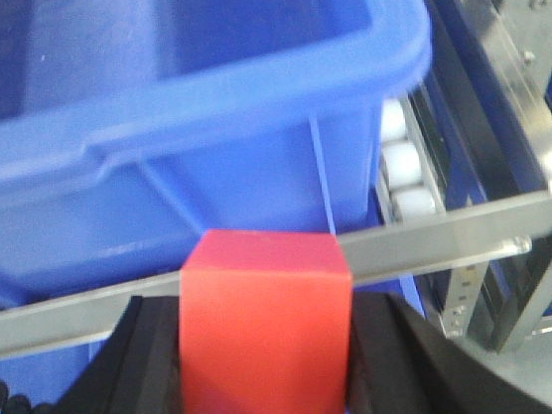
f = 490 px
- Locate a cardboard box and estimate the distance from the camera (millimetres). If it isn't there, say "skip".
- skip
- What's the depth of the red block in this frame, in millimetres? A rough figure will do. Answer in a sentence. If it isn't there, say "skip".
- The z-distance from the camera to the red block is 97 millimeters.
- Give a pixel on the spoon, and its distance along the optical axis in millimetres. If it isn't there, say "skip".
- skip
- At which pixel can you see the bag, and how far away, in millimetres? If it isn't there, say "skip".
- skip
